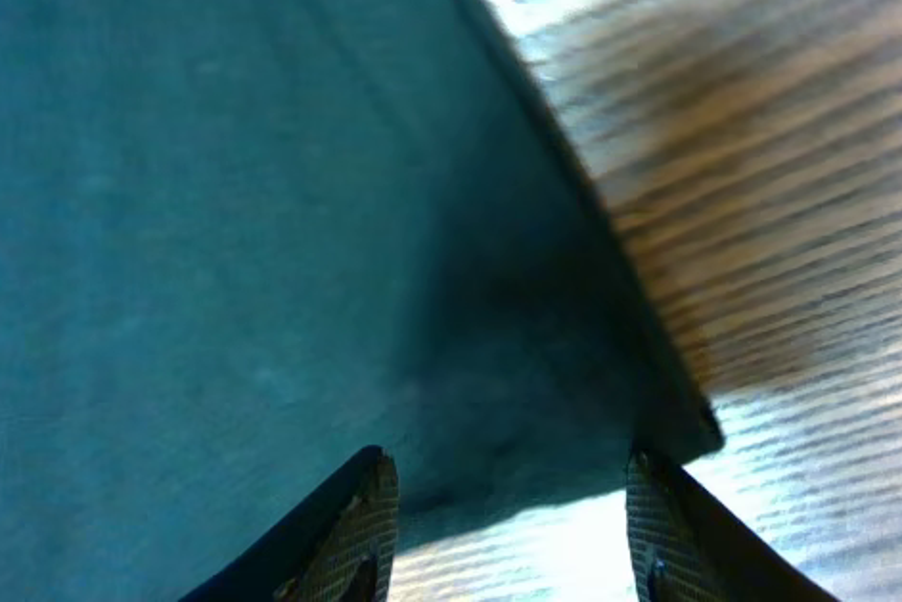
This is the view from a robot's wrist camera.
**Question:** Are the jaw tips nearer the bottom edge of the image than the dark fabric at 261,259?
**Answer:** yes

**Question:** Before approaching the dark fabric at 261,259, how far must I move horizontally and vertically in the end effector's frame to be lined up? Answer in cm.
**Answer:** 4.4 to the left; 2.5 up

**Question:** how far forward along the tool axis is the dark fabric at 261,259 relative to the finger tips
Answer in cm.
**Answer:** 2.7

